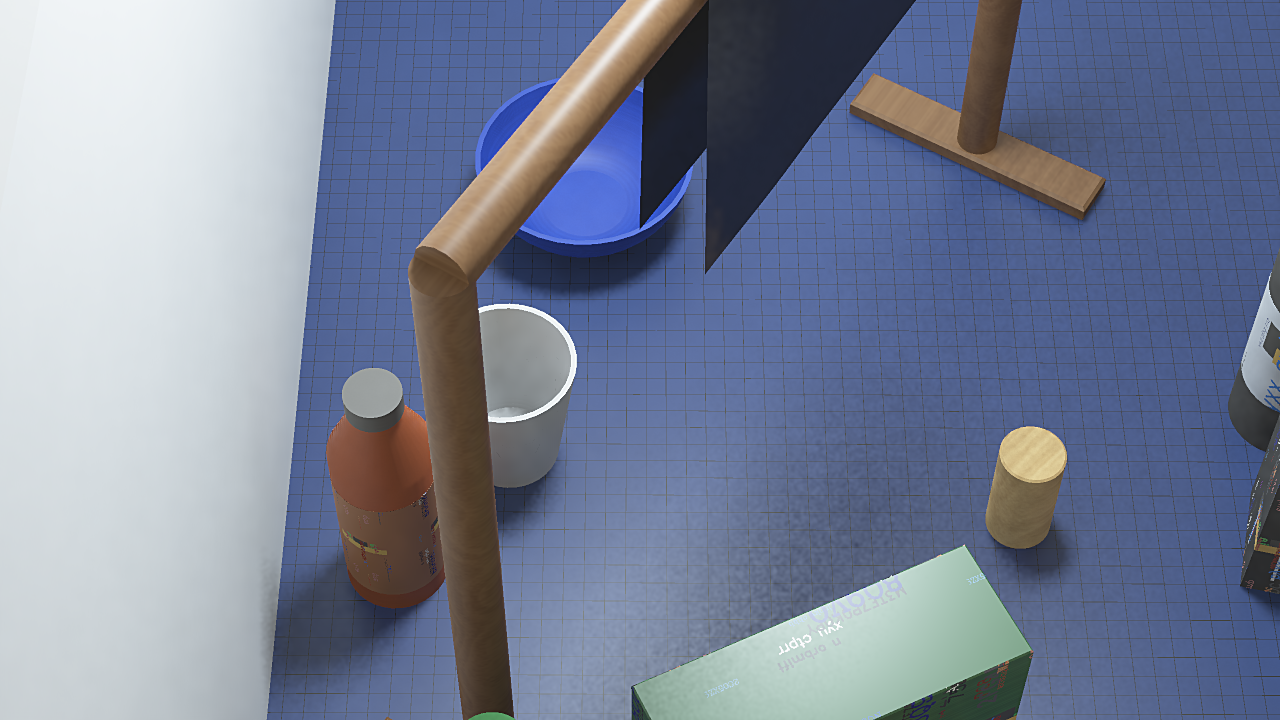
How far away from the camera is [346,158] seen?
61.23 inches

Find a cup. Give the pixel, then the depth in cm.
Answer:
(522, 386), 143.1 cm

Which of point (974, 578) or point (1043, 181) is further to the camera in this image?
point (1043, 181)

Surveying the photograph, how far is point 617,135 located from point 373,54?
175 millimetres

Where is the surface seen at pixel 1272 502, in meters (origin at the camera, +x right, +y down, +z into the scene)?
(0.326, 0.073, 1.312)

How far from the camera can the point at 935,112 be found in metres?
1.561

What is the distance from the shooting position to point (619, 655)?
4.457ft

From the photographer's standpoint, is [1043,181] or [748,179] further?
[1043,181]

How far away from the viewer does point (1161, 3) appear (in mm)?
1629

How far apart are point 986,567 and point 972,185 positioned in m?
0.268

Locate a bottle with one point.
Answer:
(385,493)

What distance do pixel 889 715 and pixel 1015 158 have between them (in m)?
0.549

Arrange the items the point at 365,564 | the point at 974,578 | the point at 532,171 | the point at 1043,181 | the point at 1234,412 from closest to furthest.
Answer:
the point at 532,171
the point at 974,578
the point at 365,564
the point at 1234,412
the point at 1043,181

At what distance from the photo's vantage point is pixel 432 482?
4.277ft

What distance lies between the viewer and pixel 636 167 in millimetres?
1540

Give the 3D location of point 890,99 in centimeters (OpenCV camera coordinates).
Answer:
(15.4, -16.1, 156.7)

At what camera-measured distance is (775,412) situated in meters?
1.448

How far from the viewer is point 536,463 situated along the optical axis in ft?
4.597

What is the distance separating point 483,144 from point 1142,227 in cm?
39.7
